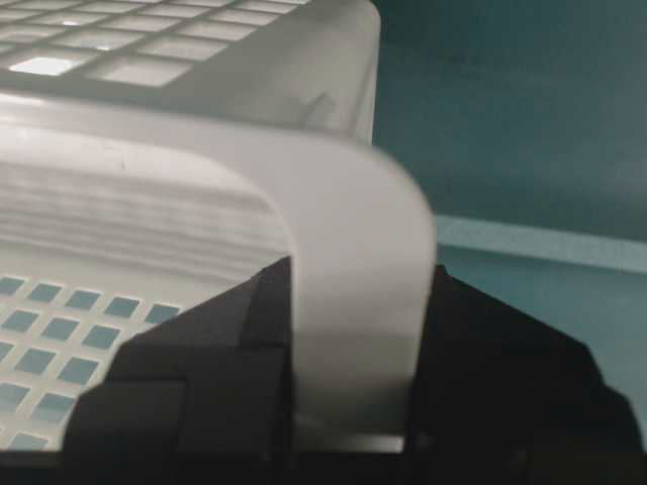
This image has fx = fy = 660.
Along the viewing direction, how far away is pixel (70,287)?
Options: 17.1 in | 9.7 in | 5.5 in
9.7 in
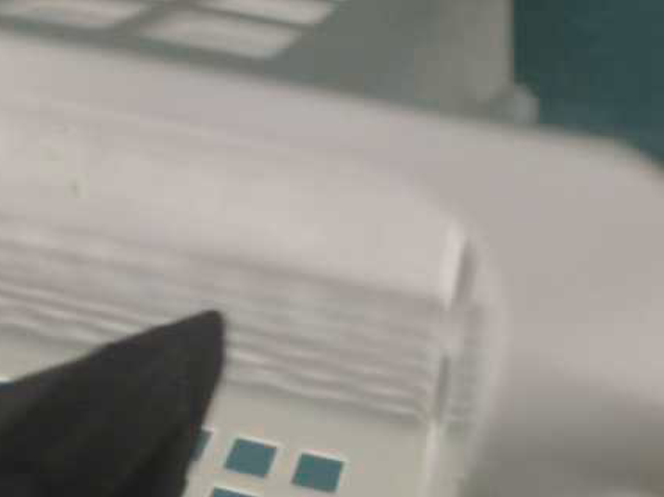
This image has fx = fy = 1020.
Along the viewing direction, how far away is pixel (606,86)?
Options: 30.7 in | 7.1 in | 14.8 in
7.1 in
